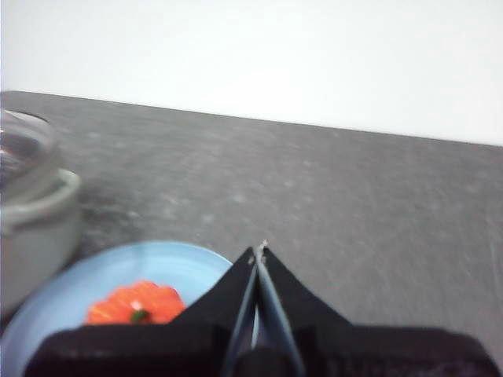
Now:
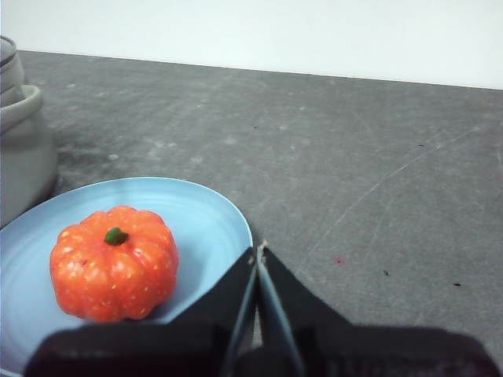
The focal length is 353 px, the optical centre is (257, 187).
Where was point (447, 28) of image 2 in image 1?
[444, 89]
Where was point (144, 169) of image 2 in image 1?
[160, 227]
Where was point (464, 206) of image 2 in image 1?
[454, 274]
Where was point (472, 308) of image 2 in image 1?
out of view
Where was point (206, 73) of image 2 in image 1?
[218, 123]
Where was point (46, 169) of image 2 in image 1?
[76, 236]
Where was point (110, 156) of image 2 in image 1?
[129, 214]
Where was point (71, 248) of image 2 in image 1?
hidden
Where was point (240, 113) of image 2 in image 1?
[249, 167]
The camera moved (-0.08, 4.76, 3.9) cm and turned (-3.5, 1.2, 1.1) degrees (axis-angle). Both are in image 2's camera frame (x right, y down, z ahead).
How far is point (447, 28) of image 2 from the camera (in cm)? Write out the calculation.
In image 1: (444, 89)
Lens distortion: small
Without the rotation = (444, 89) rotated by (3.5, -1.2, -1.1) degrees = (436, 63)
Disparity in y = 63 - 28 = 35 px
Pixels from centre = 63 - 187 = -124 px
Depth = (focal length * move down - pixels from centre * move ahead) / disparity = (353 * 4.76 - (-124) * 3.9) / 35 = (1680.28 - (-483.6)) / 35 = 2163.88 / 35 = 61.8 cm
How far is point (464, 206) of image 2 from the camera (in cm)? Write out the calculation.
In image 1: (454, 274)
Lens distortion: small
Without the rotation = (454, 274) rotated by (3.5, -1.2, -1.1) degrees = (443, 247)
Disparity in y = 247 - 206 = 41 px
Pixels from centre = 247 - 187 = 60 px
Depth = (focal length * move down - pixels from centre * move ahead) / disparity = (353 * 4.76 - 60 * 3.9) / 41 = (1680.28 - 234) / 41 = 1446.28 / 41 = 35.3 cm
